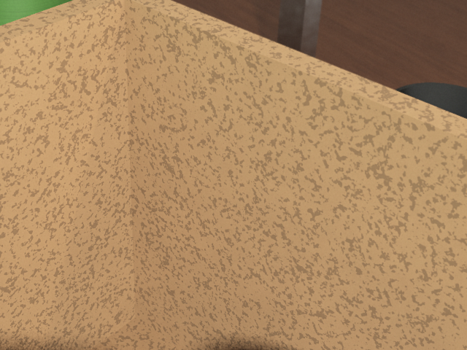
Input: Judging by depth only, is the spot at (264, 344) nearer to the viewer than the spot at (357, 153)? Yes or no?
Output: No.
Input: how far away is the spot at (357, 153) from the spot at (448, 4)
Report lengths in cm.
Output: ~251.3 centimetres.
Input: Which of the spot at (95, 33) and the spot at (457, 300) is at the greater distance from the camera?
Output: The spot at (95, 33).
Input: Determine whether the spot at (446, 324) is positioned farther from the camera than the spot at (448, 4). Yes or no?
Output: No.
Input: The spot at (23, 322) is how far from the camera? Report lengths in cm.
Output: ~42.2 centimetres.
Input: Taking depth into account, what's the distance between the spot at (23, 322) and the spot at (457, 300)? Report lengths in cm.
Output: ~22.8 centimetres.
